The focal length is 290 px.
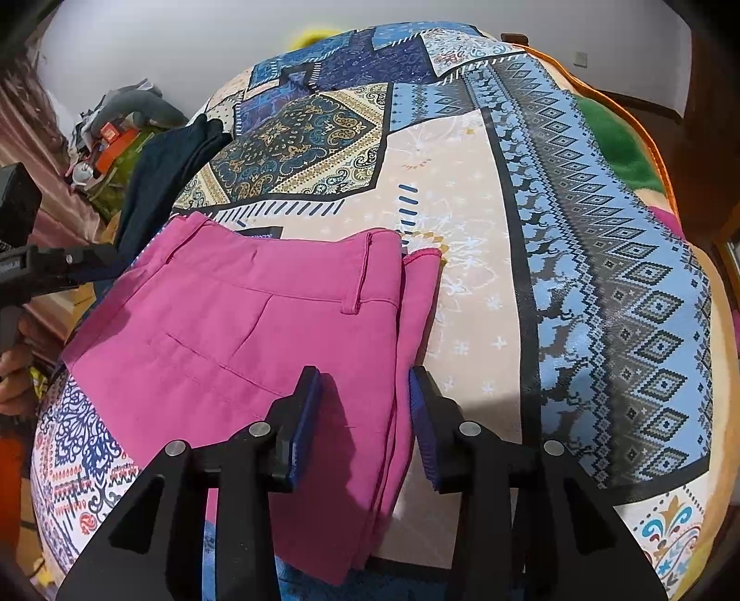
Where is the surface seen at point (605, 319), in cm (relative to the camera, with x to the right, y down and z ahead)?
(9.0, 0.4, 7.6)

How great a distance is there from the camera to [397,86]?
240mm

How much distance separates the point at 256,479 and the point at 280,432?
0.060 ft

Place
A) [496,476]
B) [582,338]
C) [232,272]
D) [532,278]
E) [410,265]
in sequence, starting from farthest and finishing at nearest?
1. [232,272]
2. [410,265]
3. [532,278]
4. [582,338]
5. [496,476]

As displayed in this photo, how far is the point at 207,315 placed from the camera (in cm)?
14.5

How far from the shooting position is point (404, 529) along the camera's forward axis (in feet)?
0.286

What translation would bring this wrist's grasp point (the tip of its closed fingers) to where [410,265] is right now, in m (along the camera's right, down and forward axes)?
(0.023, -0.057, 0.007)

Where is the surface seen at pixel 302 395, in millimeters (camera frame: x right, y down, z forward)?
(-20, 31, 94)

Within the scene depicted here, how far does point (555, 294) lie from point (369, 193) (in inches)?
5.98

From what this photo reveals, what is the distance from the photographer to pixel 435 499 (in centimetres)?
8.9

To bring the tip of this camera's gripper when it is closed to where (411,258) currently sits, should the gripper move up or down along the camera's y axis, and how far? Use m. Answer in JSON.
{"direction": "up", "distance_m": 0.060}

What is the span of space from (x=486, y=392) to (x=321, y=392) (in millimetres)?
64

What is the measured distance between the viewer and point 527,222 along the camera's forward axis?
0.128 metres

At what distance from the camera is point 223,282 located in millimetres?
159

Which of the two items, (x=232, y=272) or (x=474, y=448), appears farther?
(x=232, y=272)

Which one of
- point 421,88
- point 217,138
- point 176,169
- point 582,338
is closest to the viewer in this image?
point 582,338

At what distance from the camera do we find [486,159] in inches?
6.62

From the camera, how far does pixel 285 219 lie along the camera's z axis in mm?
218

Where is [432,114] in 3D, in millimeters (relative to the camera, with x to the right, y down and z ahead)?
(67, -182, 218)

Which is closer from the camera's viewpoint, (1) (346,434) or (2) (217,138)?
(1) (346,434)

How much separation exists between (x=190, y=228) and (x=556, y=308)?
0.243 m

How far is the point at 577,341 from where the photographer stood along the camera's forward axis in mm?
81

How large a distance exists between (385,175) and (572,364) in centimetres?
18.3

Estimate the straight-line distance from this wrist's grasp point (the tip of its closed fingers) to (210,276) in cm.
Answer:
11.7

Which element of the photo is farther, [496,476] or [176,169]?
[176,169]

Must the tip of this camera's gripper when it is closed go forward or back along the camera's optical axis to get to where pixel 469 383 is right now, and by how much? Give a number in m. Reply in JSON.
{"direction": "back", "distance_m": 0.026}

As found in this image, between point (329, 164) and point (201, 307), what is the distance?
0.548 ft
